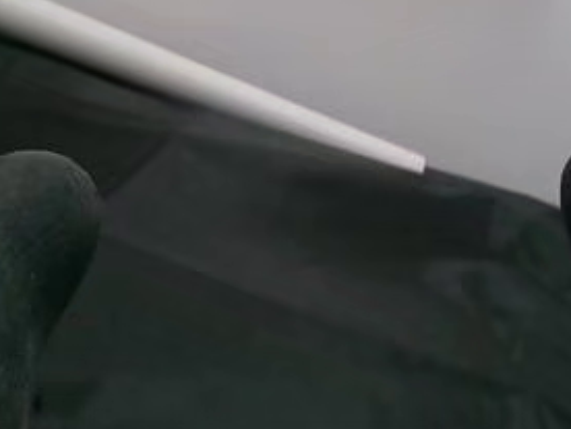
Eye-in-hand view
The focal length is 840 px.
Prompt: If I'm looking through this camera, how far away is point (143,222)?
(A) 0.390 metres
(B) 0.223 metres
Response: A

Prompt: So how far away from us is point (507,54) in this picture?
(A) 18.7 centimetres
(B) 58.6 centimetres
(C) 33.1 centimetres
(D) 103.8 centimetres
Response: B

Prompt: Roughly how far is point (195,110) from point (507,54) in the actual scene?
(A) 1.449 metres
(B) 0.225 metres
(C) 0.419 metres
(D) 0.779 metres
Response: B

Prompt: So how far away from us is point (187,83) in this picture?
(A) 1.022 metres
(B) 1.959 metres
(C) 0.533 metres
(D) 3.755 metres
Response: C

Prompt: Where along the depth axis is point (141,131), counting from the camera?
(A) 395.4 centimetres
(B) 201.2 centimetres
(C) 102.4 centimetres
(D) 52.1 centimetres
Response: D

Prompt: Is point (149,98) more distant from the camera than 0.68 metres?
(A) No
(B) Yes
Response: A

